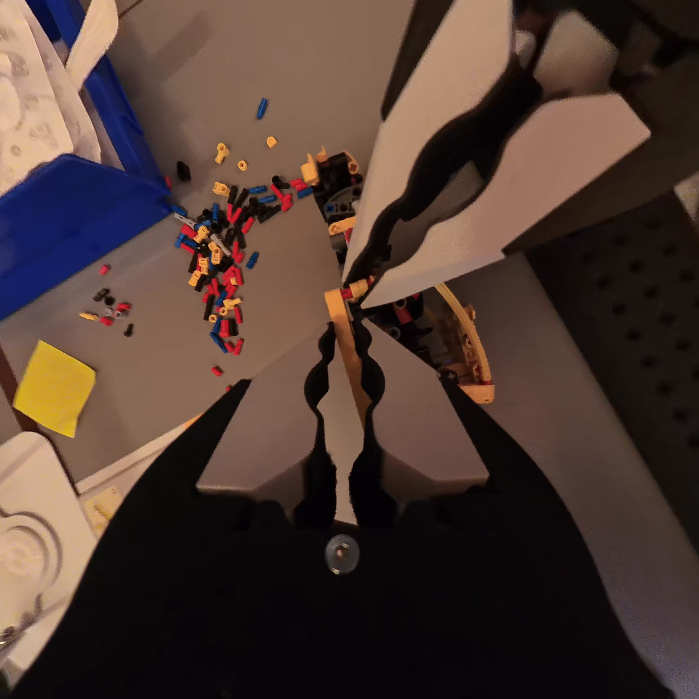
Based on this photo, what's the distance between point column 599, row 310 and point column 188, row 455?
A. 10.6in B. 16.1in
A.
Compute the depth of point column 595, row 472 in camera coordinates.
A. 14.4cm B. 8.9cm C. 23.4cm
C.
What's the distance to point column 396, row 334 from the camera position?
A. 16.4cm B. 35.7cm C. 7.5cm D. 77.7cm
A.
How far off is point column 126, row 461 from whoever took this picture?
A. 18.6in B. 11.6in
B.
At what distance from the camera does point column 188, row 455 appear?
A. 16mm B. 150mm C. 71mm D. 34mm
C.
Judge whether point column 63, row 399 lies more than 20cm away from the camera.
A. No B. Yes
B.
